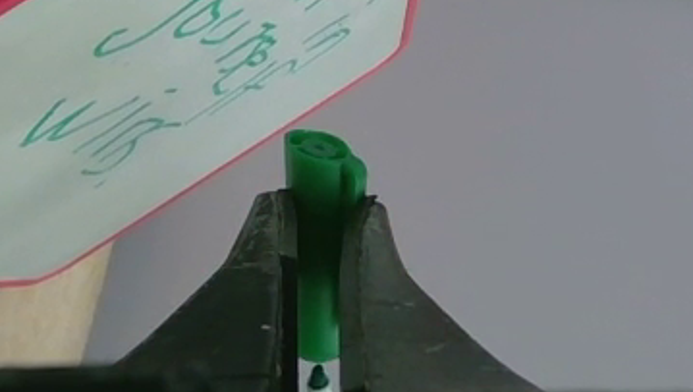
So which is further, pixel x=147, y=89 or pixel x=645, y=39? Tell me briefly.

Pixel x=645, y=39 sits farther back.

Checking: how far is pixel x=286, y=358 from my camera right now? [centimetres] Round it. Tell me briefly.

The depth is 8 cm.

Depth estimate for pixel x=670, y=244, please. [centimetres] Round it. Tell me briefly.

Approximately 86 cm.

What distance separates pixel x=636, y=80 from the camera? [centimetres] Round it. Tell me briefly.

Somewhere near 89 cm.

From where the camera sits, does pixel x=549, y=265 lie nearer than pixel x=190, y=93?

No.

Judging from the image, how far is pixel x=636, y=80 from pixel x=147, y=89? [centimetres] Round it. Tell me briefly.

It's about 70 cm.

